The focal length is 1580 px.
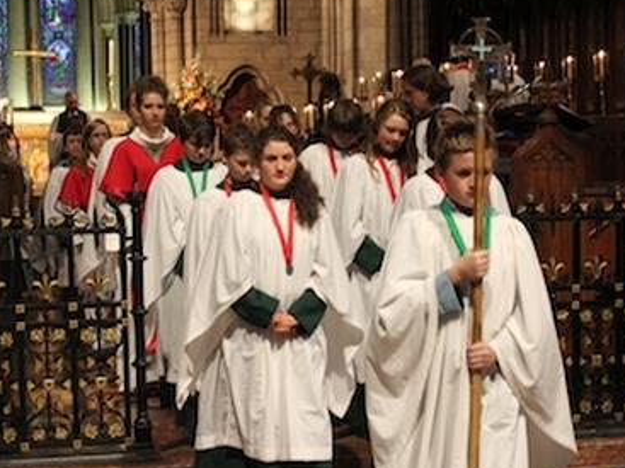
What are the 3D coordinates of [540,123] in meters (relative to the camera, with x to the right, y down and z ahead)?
(1.34, -0.65, 9.31)

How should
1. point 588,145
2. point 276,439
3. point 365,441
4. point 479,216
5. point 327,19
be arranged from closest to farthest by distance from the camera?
point 479,216, point 276,439, point 365,441, point 588,145, point 327,19

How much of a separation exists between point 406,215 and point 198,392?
2.24 meters

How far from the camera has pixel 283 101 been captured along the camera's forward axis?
83.3ft

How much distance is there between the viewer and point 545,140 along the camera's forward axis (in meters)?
9.18

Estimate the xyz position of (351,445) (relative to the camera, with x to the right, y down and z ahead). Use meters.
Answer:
(0.20, 1.07, 7.99)

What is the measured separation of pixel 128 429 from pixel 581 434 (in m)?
2.28

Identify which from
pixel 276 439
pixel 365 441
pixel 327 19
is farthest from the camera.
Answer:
pixel 327 19

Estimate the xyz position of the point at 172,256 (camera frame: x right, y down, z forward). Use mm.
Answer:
(-738, 117, 8327)

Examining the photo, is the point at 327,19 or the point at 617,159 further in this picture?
the point at 327,19

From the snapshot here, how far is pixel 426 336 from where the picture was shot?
5.11 meters

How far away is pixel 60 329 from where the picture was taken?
767 centimetres

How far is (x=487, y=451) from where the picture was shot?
500 centimetres

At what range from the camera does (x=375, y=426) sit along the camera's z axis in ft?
17.1

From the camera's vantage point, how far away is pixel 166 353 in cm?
853

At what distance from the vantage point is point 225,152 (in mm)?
7065

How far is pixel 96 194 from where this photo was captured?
964cm

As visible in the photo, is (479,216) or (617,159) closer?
(479,216)

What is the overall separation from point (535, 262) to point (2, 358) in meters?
3.59

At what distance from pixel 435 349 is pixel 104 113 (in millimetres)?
25728

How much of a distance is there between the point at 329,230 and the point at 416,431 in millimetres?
1716

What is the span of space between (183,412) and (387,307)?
2.87 meters

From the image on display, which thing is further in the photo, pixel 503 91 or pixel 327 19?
pixel 327 19
